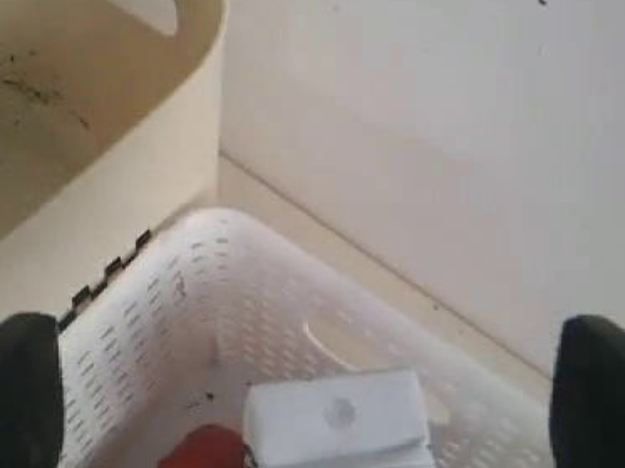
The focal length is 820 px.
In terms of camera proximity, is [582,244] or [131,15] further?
[131,15]

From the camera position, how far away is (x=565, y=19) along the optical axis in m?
0.204

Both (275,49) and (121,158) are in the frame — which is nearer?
(121,158)

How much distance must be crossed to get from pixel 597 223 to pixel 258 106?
14.5 cm

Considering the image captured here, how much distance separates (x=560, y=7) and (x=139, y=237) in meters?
0.139

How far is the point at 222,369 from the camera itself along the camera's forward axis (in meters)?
0.325

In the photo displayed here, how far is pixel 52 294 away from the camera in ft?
0.752

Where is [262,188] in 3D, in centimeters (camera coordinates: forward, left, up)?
(37.1, 2.3, 2.0)

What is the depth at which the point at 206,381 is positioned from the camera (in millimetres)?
323

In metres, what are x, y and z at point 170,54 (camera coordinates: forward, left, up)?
(0.298, 0.052, 0.066)

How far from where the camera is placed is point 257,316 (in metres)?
0.297

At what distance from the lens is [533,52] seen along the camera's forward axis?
0.220m

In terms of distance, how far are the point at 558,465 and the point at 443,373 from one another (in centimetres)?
13.6

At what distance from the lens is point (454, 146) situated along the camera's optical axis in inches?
10.76

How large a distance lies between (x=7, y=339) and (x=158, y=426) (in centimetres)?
21.6

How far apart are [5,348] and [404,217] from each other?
0.233 m

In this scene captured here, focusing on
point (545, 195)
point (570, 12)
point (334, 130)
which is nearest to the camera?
point (570, 12)

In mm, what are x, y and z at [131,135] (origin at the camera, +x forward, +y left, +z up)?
(210, 46, 25)

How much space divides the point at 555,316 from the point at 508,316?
0.022 meters

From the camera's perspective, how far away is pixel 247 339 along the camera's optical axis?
1.027 feet

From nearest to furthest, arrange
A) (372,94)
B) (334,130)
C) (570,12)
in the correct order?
1. (570,12)
2. (372,94)
3. (334,130)

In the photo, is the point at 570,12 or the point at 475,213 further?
the point at 475,213

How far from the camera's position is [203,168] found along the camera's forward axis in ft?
0.889
